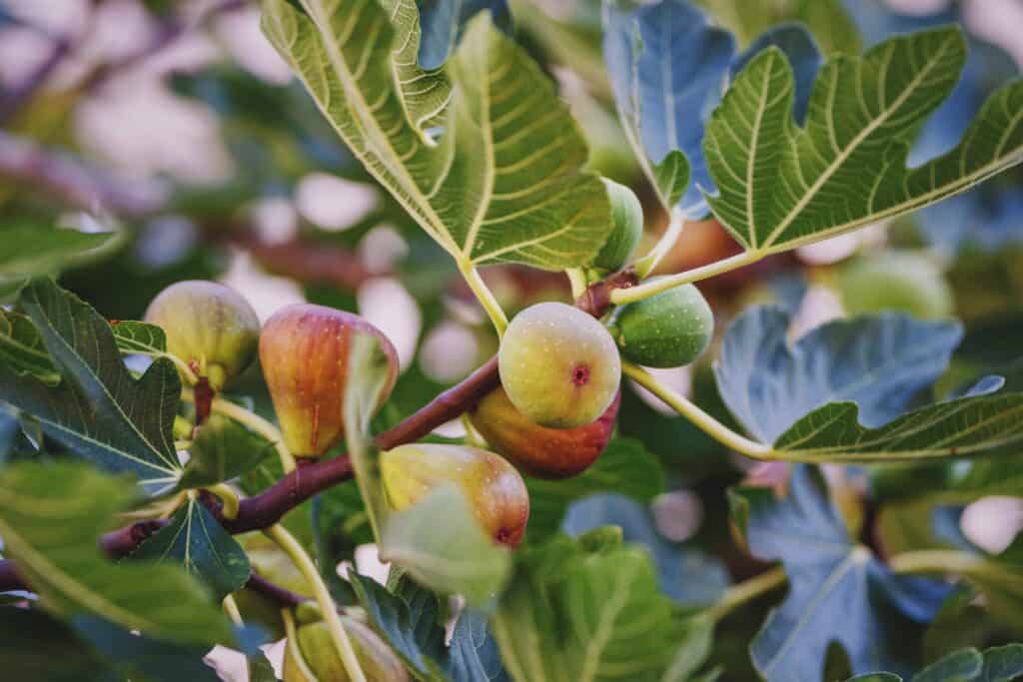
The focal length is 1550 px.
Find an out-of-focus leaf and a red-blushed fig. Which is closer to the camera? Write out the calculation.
Out-of-focus leaf: pixel (828, 366), depth ~ 67.2 cm
Red-blushed fig: pixel (314, 371), depth ~ 52.3 cm
Compare the depths: 52.3 < 67.2
Closer: red-blushed fig
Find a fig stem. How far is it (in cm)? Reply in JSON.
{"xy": [684, 279], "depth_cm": 51.5}
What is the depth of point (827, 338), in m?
0.679
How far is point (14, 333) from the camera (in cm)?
50.2
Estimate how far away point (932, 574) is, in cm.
74.9
